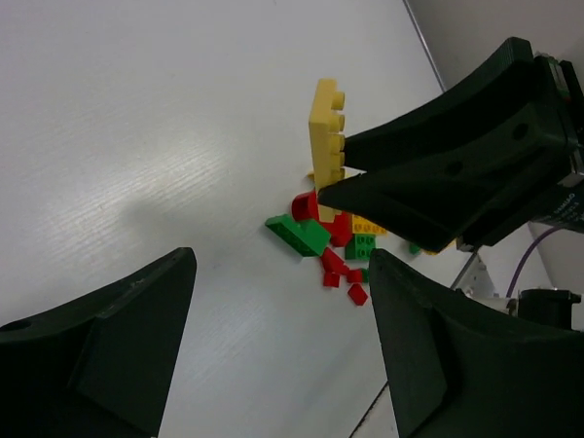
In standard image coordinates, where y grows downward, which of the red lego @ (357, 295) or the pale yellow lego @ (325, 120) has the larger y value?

The red lego.

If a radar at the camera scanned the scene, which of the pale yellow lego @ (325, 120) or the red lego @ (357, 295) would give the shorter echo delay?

The pale yellow lego.

